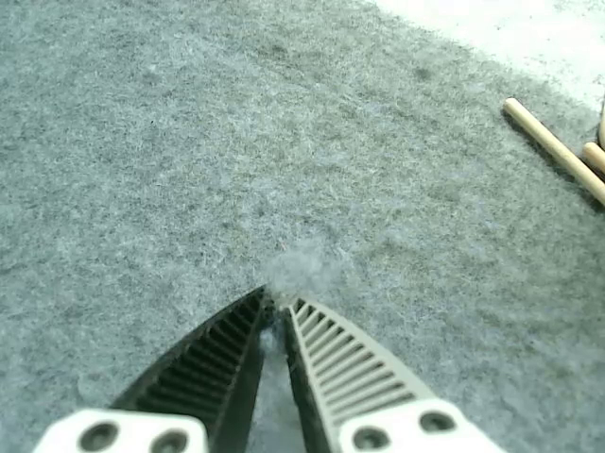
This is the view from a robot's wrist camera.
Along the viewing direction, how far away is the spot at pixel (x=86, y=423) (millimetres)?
72 millimetres
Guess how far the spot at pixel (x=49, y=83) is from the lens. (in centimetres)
19.4 centimetres
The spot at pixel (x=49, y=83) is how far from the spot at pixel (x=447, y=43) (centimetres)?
18.5 centimetres
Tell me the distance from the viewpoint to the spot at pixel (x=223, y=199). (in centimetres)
17.5 centimetres
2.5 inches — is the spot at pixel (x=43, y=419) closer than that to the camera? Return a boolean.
False
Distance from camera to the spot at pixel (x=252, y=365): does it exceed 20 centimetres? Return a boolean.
False
